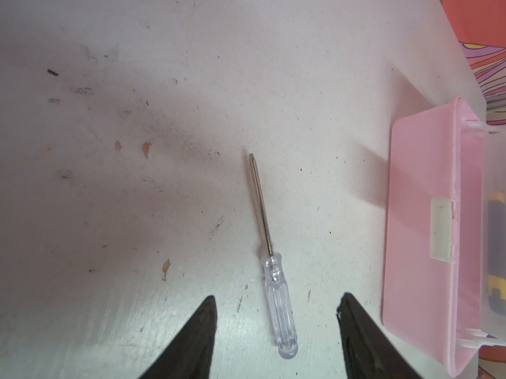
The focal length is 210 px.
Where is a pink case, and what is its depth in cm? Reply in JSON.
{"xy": [430, 289], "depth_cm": 21.6}
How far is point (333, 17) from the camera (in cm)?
21.4
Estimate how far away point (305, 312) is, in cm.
18.4
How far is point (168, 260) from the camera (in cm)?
12.3
